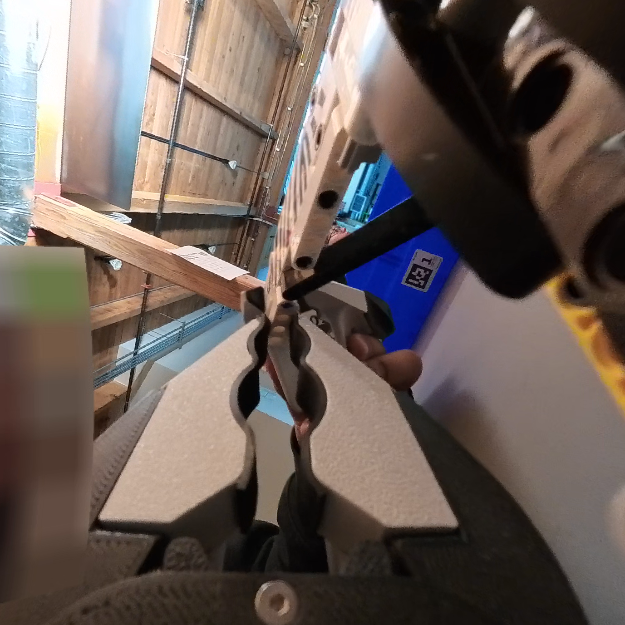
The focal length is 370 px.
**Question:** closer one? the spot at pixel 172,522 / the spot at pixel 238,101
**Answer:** the spot at pixel 172,522

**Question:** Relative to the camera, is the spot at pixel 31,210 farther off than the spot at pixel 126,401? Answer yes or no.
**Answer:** no

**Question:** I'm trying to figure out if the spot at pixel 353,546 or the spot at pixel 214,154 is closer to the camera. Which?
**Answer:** the spot at pixel 353,546

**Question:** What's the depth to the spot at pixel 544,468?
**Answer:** 0.12 m

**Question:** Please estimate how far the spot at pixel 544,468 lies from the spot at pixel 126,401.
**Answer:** 5.27 m

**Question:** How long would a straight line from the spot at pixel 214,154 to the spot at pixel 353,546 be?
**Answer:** 5.68 m

